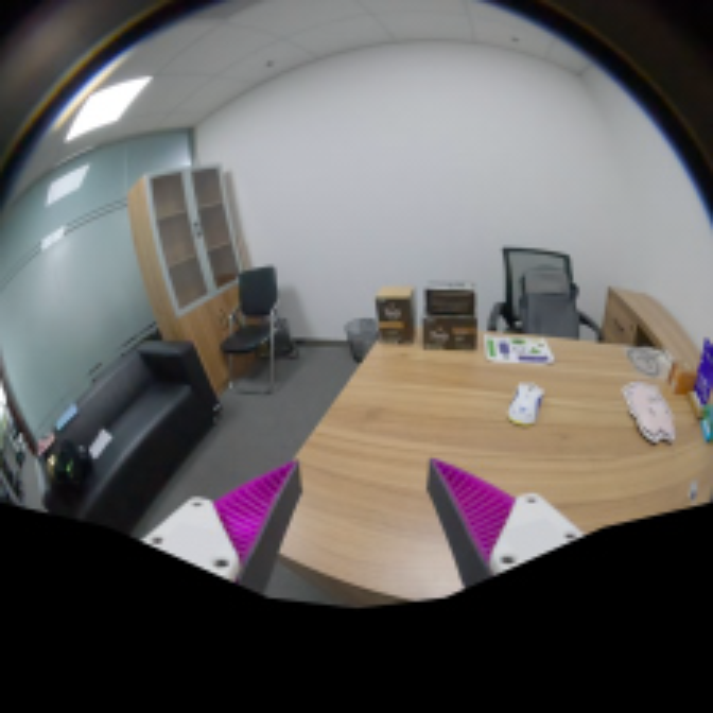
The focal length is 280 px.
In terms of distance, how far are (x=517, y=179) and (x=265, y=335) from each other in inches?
82.42

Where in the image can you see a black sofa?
(112, 431)

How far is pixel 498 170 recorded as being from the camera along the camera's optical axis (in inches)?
51.18

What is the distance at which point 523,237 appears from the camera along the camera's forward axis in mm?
1471

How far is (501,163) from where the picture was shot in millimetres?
1264

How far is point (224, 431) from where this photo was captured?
1655 millimetres

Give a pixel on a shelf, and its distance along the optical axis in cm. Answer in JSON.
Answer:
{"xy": [186, 240], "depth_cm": 164.7}

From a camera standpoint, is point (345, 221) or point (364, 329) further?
point (364, 329)

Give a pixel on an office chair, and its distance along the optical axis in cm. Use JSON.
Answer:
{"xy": [545, 294], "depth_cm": 111.3}

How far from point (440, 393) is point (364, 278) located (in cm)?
162.9

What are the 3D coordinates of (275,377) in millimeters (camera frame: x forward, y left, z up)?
(2173, 656, -172)

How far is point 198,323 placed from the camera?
185.2 centimetres

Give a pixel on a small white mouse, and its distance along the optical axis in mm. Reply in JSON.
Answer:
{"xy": [526, 405], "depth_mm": 460}

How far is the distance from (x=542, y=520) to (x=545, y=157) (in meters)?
2.039

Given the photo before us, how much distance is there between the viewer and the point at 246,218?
2.131m

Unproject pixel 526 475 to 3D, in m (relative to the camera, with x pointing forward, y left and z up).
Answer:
(0.363, -0.279, -0.197)

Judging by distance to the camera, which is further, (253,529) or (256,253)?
(256,253)

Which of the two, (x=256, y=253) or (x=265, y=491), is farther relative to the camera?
(x=256, y=253)

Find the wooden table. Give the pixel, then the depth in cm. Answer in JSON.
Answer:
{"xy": [415, 431], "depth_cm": 50.6}

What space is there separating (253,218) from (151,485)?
87.10 inches

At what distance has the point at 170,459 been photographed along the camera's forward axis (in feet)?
4.279

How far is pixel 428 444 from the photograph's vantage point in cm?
47.5
